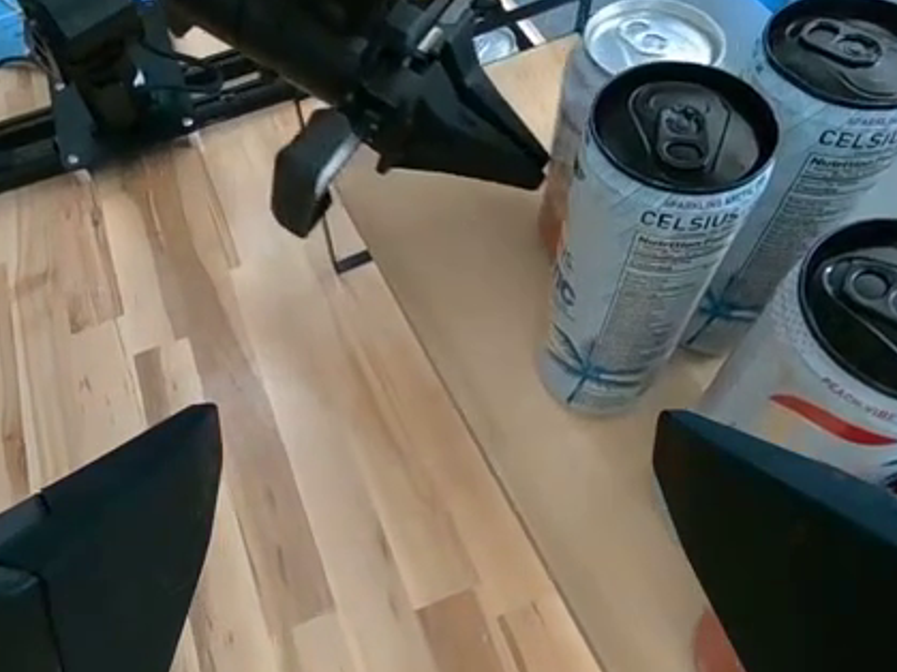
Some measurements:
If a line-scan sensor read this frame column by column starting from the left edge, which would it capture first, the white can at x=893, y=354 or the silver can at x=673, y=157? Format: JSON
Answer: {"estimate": "the silver can"}
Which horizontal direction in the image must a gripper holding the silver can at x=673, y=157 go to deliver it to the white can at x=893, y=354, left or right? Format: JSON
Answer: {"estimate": "right"}
